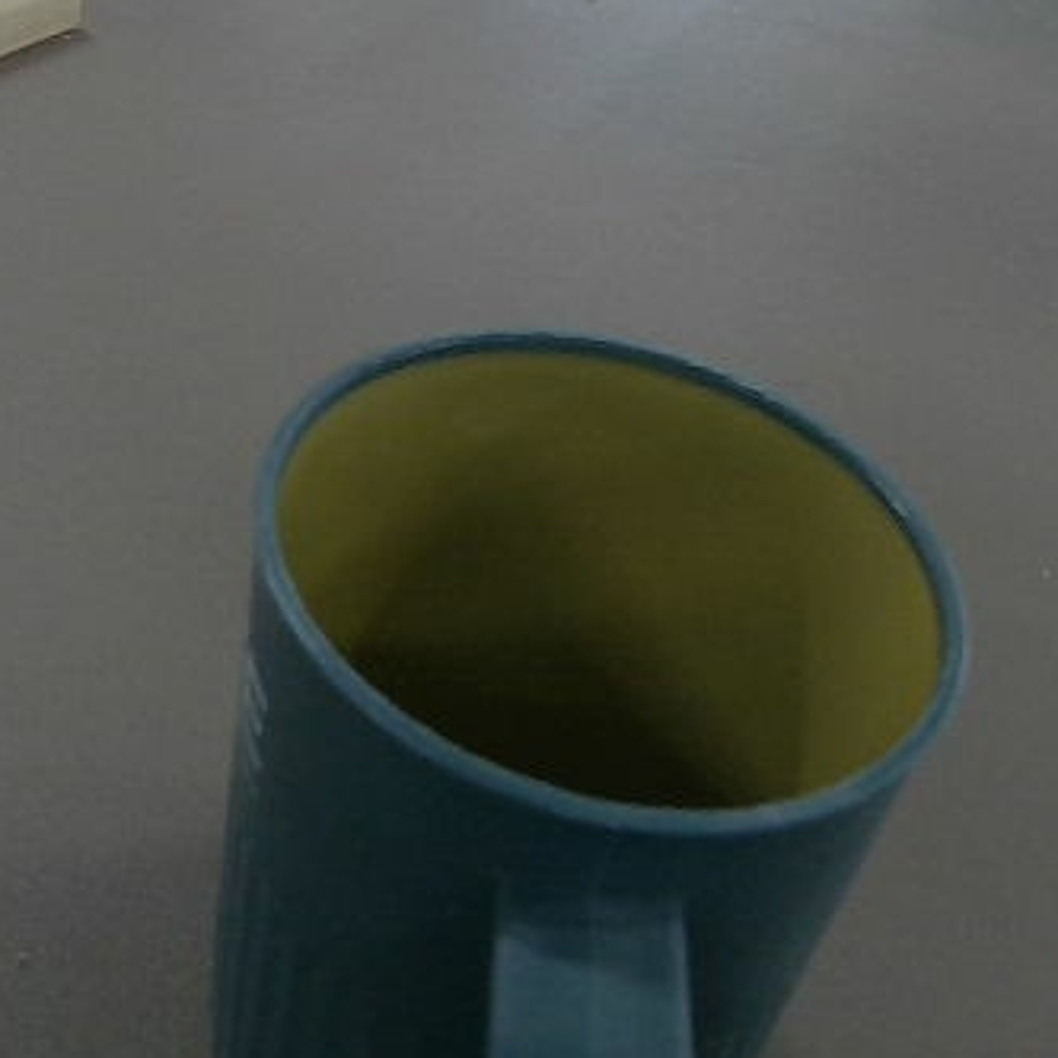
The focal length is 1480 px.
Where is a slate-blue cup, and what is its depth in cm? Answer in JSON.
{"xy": [607, 661], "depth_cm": 22.5}
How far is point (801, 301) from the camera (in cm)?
42.3
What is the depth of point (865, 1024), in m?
0.230
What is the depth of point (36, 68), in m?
0.472
